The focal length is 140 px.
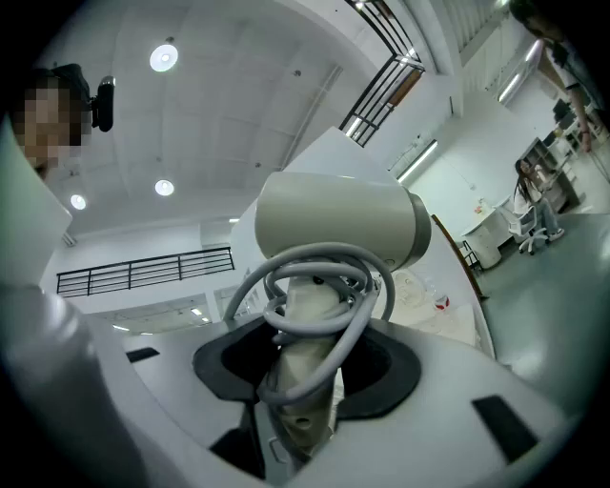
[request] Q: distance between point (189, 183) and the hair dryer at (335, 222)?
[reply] My estimate is 586.1 cm.
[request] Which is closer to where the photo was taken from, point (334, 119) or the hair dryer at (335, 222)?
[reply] The hair dryer at (335, 222), it seems.
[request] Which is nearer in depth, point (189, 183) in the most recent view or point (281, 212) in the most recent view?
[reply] I'd say point (281, 212) in the most recent view.
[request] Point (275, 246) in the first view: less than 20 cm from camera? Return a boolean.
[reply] true
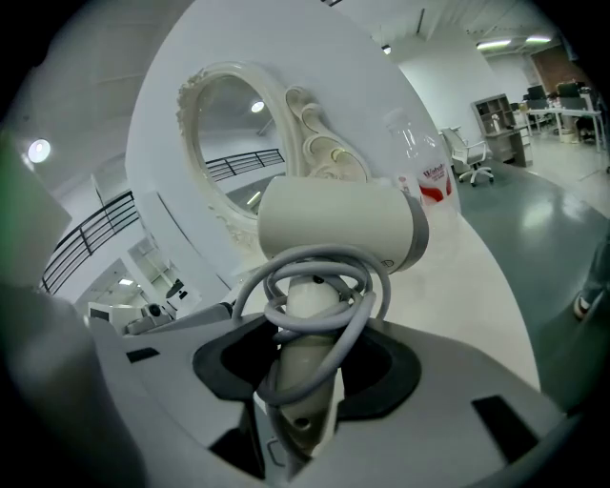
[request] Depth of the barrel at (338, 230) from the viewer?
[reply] The camera is 8.5 cm from the barrel at (338, 230).
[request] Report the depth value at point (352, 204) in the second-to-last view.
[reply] About 9.7 cm from the camera.
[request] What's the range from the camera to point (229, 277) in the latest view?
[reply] I'd estimate 116.8 cm.
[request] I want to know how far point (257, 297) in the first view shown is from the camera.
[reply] Estimated at 165.1 cm.
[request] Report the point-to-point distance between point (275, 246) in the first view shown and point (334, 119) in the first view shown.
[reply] About 587.8 cm apart.
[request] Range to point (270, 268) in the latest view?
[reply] Point (270, 268) in the latest view sits about 8.1 cm away.
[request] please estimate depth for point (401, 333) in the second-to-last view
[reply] Estimated at 6.4 cm.
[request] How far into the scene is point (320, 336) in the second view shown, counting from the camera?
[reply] It's 7.6 cm away.
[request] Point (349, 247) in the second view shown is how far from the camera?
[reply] Close to 8.2 cm.
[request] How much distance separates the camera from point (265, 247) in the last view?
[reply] Approximately 9.6 cm.
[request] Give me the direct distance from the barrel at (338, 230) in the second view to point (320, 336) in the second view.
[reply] My estimate is 6.5 cm.
